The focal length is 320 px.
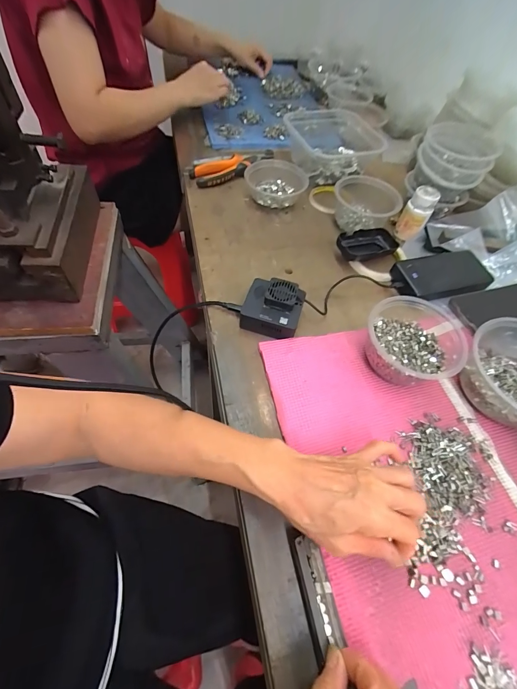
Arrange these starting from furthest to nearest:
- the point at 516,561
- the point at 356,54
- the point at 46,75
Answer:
1. the point at 356,54
2. the point at 46,75
3. the point at 516,561

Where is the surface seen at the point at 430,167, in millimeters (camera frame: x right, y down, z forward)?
(293, -301, 545)

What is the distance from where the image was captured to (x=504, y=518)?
0.33m

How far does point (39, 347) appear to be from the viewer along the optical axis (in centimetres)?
48.4

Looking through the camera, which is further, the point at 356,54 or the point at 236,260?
the point at 356,54

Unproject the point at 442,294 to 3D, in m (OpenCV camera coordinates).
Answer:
(0.281, -0.077, 0.489)

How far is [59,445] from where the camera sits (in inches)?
11.44

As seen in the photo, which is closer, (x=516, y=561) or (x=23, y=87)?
(x=516, y=561)

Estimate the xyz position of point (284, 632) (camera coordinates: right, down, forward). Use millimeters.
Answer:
(22, 249, 277)

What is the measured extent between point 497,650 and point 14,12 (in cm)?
109.7

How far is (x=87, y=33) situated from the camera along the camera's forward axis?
529 millimetres

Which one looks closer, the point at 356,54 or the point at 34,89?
the point at 34,89

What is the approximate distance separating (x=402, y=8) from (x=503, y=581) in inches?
46.94

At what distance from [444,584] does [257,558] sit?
17.4 cm

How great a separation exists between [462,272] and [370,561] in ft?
1.43

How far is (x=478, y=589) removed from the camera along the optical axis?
29.4 centimetres

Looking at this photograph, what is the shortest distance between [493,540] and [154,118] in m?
0.83

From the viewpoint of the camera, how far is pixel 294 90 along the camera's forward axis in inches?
33.02

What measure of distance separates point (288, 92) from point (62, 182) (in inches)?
26.23

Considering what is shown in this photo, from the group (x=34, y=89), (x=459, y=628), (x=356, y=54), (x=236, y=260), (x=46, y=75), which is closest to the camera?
(x=459, y=628)

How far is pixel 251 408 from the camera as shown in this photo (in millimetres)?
383

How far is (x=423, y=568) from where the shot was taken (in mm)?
298

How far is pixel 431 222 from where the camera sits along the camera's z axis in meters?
0.59
